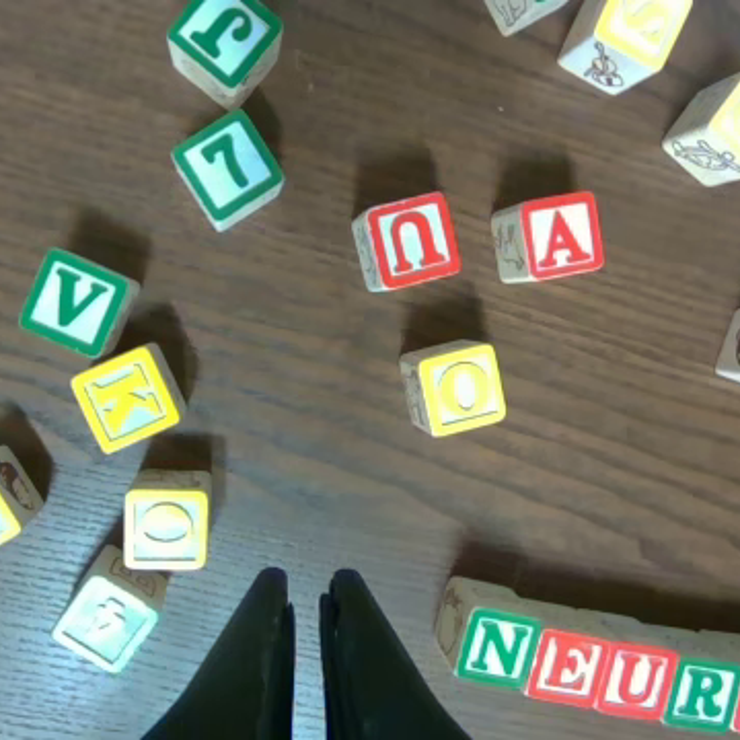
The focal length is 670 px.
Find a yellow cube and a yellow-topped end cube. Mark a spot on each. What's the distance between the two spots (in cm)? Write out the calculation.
Yellow cube: at (126, 391), depth ≈ 23.6 cm
Yellow-topped end cube: at (451, 371), depth ≈ 24.7 cm
Offset across the image ≈ 11.7 cm
Depth offset = 24.7 − 23.6 = 1.1 cm
Distance = √(offset across the image² + depth offset²) = √(11.7² + 1.1²) = 11.8 cm
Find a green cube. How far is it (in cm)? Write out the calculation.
Location: (81, 299)
Opposite edges: (35, 285), (121, 324)
Size in the image = √((121 − 35)² + (324 − 285)²) = 94 px
True size ≈ 3.2 cm
Depth = focal length × true size / size in the image = 670 × 3.2 / 94 = 22.8 cm
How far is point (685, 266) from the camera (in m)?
0.28
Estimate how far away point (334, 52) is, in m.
0.26
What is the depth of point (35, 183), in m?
0.26
